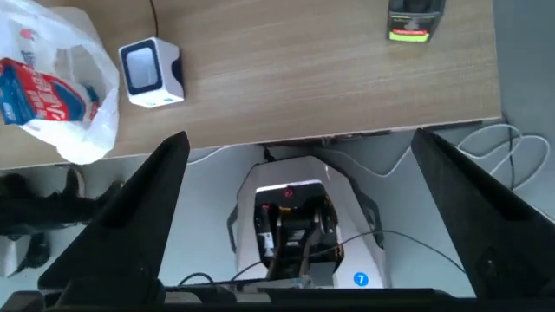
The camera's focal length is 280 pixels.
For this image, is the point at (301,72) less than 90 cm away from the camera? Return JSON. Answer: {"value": true}
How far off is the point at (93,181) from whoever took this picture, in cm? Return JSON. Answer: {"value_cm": 166.2}
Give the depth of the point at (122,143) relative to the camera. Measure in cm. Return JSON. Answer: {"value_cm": 62.7}
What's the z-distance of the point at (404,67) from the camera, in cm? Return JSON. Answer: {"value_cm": 43.4}
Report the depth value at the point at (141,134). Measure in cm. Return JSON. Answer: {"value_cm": 60.9}
